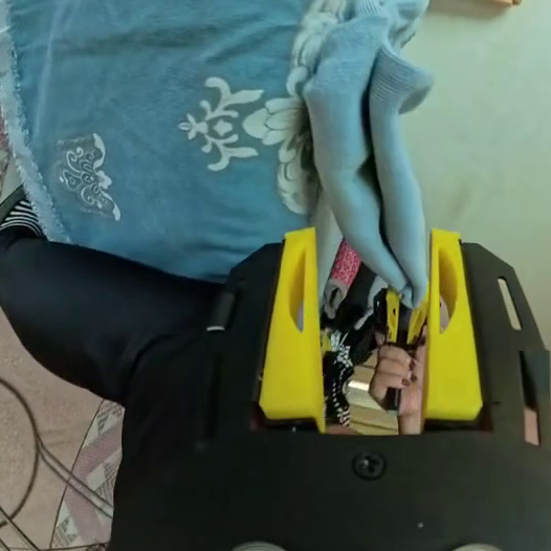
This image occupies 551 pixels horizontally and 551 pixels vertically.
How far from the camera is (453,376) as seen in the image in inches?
2.44

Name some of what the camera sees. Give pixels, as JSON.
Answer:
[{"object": "long sleeve garment", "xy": [362, 129]}]

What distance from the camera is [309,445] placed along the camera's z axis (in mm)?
55

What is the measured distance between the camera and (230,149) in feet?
0.658

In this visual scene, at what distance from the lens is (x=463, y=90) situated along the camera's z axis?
3.032ft

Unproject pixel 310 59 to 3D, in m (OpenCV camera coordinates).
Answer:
(0.014, -0.140, 0.159)

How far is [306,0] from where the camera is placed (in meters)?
0.126

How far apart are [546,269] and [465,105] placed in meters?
1.318

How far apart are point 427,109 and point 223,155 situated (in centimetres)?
129.2

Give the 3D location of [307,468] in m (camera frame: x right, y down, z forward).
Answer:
(0.004, 0.038, 0.052)

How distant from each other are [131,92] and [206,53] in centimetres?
7.4

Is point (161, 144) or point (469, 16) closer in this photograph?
point (161, 144)

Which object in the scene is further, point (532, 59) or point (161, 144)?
point (532, 59)

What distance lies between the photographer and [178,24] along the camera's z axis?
13.4 centimetres

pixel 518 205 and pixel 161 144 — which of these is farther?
pixel 518 205

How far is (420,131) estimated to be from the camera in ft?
3.793

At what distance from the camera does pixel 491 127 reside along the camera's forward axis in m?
0.979
